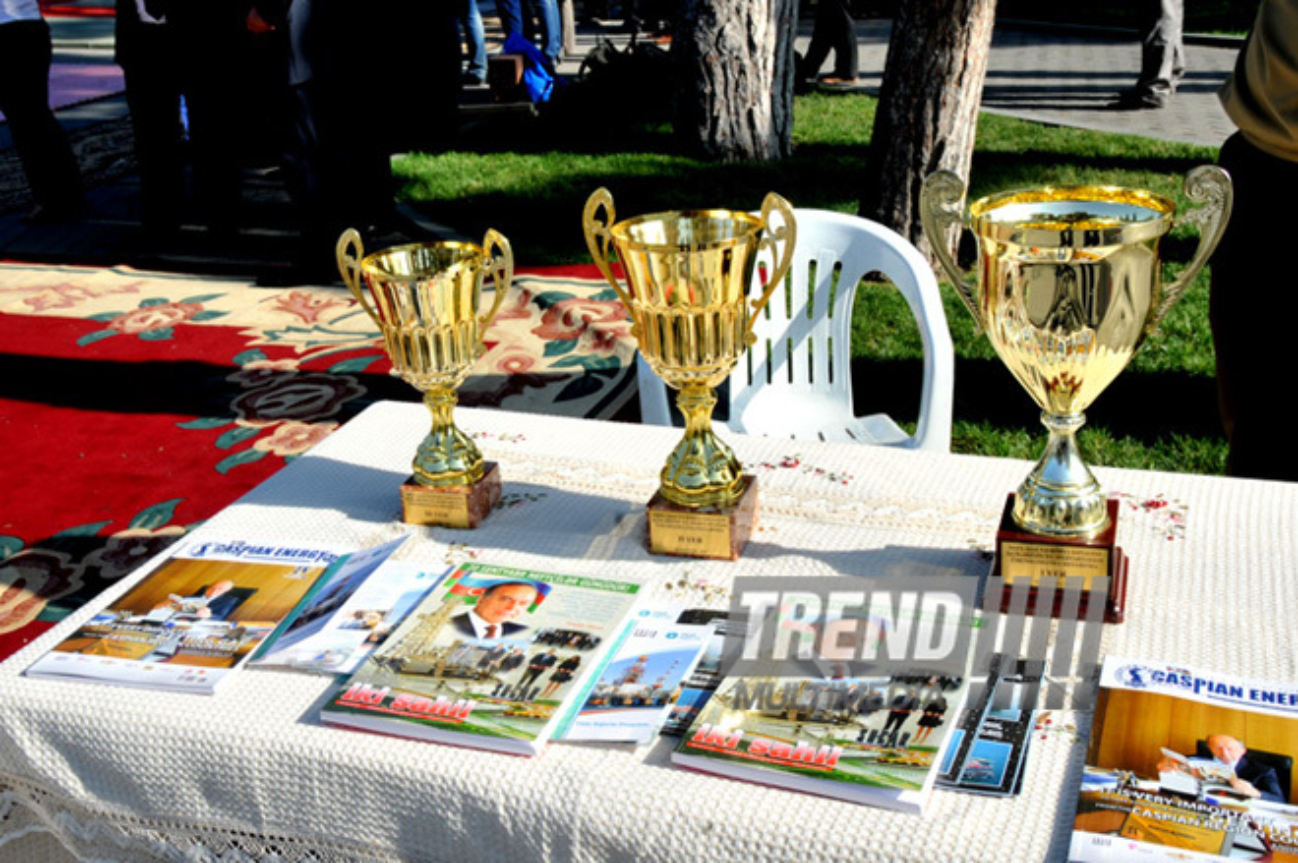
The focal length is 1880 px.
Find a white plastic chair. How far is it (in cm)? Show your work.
Position in the image: (826, 329)
Edge pixels: (653, 423), (929, 274)
Apparent size = √((929 - 653)² + (423 - 274)²) = 314 px
Real size ≈ 46.9 cm
Distance from the camera = focal length · real size / apparent size = 1880 · 46.9 / 314 = 280.8 cm
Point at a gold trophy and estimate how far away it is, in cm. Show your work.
Position in the image: (1070, 337)
Edge pixels: (1055, 573), (1074, 187)
Apparent size = √((1074 - 1055)² + (573 - 187)²) = 386 px
Real size ≈ 35.4 cm
Distance from the camera = focal length · real size / apparent size = 1880 · 35.4 / 386 = 172.4 cm
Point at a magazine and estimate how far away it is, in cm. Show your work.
Position in the image: (486, 657)
Edge pixels: (325, 720), (636, 594)
Apparent size = √((636 - 325)² + (720 - 594)²) = 336 px
Real size ≈ 31.0 cm
Distance from the camera = focal length · real size / apparent size = 1880 · 31.0 / 336 = 173.5 cm
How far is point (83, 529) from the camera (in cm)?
328.7
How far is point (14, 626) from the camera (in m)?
2.927
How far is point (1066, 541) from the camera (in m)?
1.748
